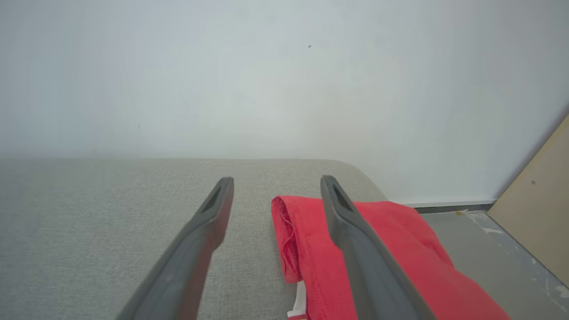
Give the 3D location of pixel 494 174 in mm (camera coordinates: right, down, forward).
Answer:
(786, -6, 789)

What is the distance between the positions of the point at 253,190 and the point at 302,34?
0.345 metres

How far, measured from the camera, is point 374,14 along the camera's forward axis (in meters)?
0.445

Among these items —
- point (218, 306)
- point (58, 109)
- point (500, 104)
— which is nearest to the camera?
point (218, 306)

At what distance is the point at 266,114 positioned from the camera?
0.533 metres

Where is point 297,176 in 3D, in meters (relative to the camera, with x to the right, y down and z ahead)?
(0.023, -0.001, 0.402)

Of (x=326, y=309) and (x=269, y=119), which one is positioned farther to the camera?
(x=269, y=119)

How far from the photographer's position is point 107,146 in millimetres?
517

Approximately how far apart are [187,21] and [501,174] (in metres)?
1.110

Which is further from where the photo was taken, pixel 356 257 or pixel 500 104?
pixel 500 104

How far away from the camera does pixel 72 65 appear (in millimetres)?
413

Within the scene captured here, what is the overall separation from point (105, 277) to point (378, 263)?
261mm

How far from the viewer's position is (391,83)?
0.536m

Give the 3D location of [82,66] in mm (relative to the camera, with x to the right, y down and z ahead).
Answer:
(-404, -221, 419)

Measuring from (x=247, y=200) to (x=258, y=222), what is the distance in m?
0.048

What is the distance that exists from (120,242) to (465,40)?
77.8 cm

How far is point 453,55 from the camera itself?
51.5cm

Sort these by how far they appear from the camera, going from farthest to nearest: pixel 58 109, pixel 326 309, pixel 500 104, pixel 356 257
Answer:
1. pixel 500 104
2. pixel 58 109
3. pixel 326 309
4. pixel 356 257

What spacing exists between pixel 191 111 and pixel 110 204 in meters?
0.288

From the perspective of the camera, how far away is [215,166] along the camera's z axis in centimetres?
39.6

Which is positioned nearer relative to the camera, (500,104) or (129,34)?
(129,34)

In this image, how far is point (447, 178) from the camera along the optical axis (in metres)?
0.754

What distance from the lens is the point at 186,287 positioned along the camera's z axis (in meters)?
0.061
